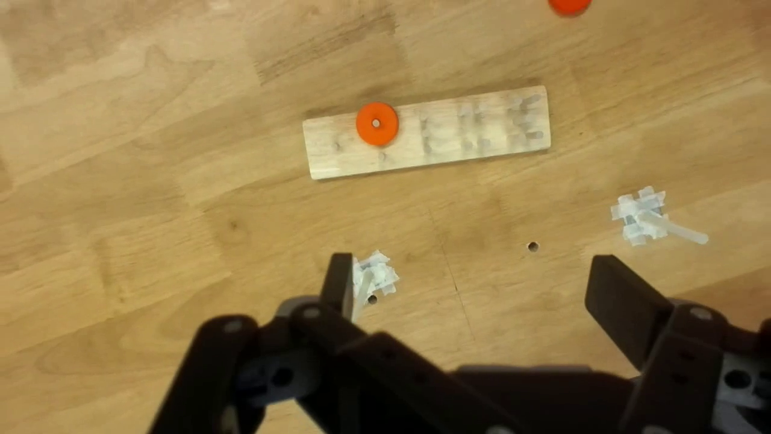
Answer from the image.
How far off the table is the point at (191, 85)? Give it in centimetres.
0.0

